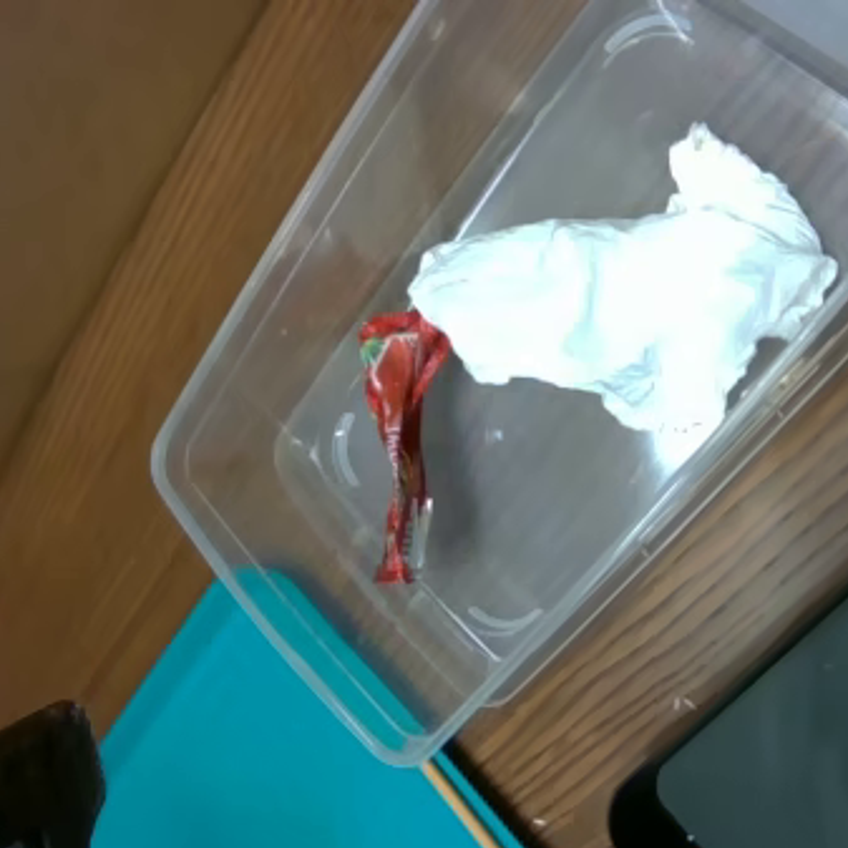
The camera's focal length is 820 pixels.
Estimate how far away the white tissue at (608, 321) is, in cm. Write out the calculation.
Real span ≈ 15.8 cm
Endpoints: (480, 381), (811, 228)
Span in the image = √((811 - 480)² + (381 - 228)²) = 365 px
Distance = focal length × real span / span in the image = 820 × 15.8 / 365 = 35.5 cm
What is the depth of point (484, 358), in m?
0.382
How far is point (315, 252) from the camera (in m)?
0.343
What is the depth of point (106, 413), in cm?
53.6
